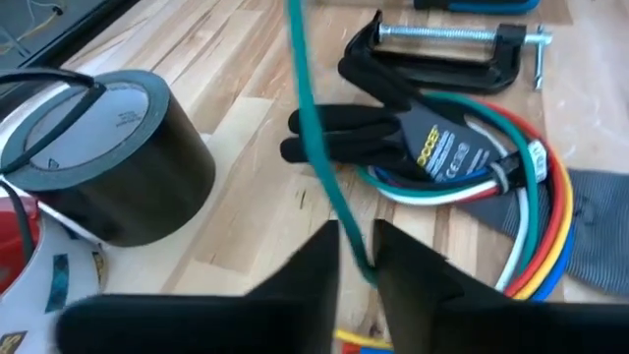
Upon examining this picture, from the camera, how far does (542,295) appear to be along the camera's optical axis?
161 millimetres

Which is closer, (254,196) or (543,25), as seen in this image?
(254,196)

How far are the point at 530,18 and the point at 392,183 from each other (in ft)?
0.836

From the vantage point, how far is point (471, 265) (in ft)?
0.608

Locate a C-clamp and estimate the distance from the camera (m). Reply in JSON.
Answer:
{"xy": [442, 49], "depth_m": 0.305}

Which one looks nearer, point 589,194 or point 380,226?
point 380,226

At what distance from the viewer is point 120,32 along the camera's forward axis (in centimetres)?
43.8

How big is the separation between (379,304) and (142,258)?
16.4 centimetres

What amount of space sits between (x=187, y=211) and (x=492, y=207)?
205mm

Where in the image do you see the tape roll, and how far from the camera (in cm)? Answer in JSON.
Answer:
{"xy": [107, 161], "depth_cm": 17.5}

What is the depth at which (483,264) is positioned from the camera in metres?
0.185

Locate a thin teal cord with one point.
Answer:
(313, 147)

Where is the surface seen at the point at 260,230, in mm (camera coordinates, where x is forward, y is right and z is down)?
(220, -39, 35)

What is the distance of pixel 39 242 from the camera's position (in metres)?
0.175

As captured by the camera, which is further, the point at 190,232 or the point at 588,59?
the point at 588,59

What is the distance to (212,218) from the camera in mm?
232

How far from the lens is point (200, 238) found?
22.4cm

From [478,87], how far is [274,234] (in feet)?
0.656

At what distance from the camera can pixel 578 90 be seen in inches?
9.90

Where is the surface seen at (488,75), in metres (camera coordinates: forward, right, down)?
(0.260, 0.141, -0.086)
